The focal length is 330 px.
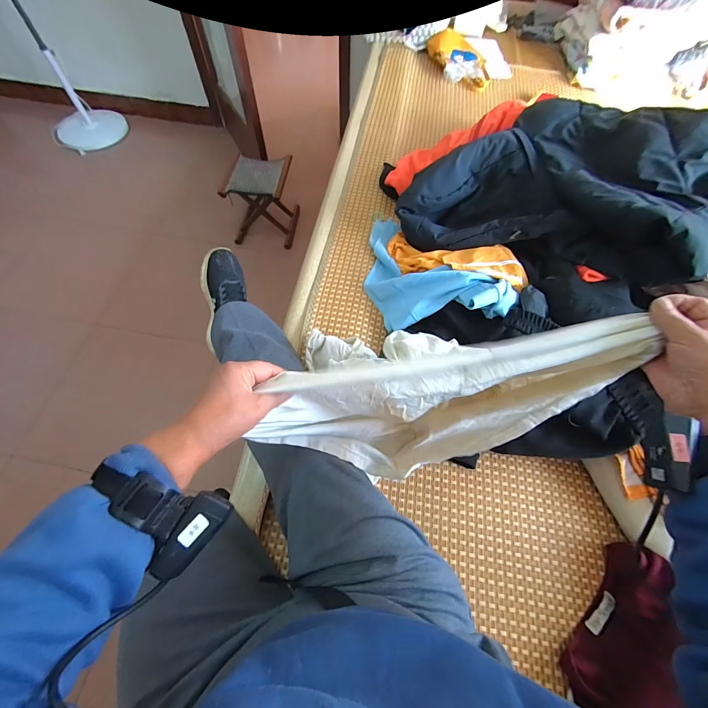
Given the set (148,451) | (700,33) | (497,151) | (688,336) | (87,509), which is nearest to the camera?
(87,509)

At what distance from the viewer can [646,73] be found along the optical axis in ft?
4.027

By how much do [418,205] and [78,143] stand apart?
2.420m

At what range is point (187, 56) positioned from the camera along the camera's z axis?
6.522ft

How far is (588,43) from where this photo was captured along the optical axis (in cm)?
121.7

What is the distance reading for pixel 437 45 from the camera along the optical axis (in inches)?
50.57

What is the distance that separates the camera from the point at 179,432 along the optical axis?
0.982ft

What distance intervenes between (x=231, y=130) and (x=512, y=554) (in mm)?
2516

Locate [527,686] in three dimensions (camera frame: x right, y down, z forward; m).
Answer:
(0.119, 0.228, 0.228)

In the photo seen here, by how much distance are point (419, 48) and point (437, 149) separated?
0.772 m

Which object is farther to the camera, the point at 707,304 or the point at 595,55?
the point at 595,55

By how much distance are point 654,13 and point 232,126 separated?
6.538ft

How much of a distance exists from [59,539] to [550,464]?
70.1 centimetres

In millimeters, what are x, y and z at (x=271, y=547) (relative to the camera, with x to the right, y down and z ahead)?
(-134, 318, 543)

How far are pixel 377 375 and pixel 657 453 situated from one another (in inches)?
10.67

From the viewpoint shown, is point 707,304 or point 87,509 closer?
point 87,509

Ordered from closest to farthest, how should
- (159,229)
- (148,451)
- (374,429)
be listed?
(148,451) < (374,429) < (159,229)

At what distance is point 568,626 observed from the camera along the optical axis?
507 mm

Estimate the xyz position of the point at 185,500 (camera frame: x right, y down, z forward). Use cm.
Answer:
(-14.8, 12.8, 29.1)

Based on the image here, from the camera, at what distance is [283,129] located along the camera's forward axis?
7.151 feet

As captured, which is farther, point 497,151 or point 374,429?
point 497,151

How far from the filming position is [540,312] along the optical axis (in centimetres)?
66.0

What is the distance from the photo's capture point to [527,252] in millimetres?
767
